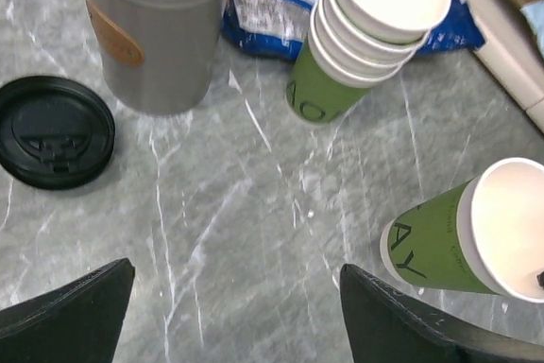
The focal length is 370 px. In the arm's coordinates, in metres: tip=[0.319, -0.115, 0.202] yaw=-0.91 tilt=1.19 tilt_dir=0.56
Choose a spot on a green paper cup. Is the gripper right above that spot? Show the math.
Green paper cup: pixel (322, 89)
Going straight down, the gripper lands at: (192, 307)
Error right in the image: about 0.096 m
Error up in the image: about 0.185 m
Image right, in the arm's axes = (cos(yaw), sin(yaw)) = (cos(-0.91), sin(-0.91)) = (0.614, -0.790)
Image up, in the arm's axes = (-sin(yaw), cos(yaw)) = (0.790, 0.614)
Move = error right * image right + error up * image up = 0.096 * (0.614, -0.790) + 0.185 * (0.790, 0.614) = (0.205, 0.038) m
Target = tip + move = (0.319, -0.115) + (0.205, 0.038) = (0.524, -0.077) m
Distance to move = sqrt(0.205^2 + 0.038^2) = 0.208 m
Lined up (within 0.02 m)? 0.208 >= 0.02, so no
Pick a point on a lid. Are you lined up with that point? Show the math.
Lid: pixel (49, 129)
Going straight down, the gripper lands at: (192, 307)
Error right in the image: about -0.128 m
Error up in the image: about 0.135 m
Image right, in the arm's axes = (cos(yaw), sin(yaw)) = (cos(-0.91), sin(-0.91)) = (0.614, -0.790)
Image up, in the arm's axes = (-sin(yaw), cos(yaw)) = (0.790, 0.614)
Move = error right * image right + error up * image up = -0.128 * (0.614, -0.790) + 0.135 * (0.790, 0.614) = (0.028, 0.184) m
Target = tip + move = (0.319, -0.115) + (0.028, 0.184) = (0.347, 0.069) m
Distance to move = sqrt(0.028^2 + 0.184^2) = 0.186 m
Lined up (within 0.02 m)? 0.186 >= 0.02, so no
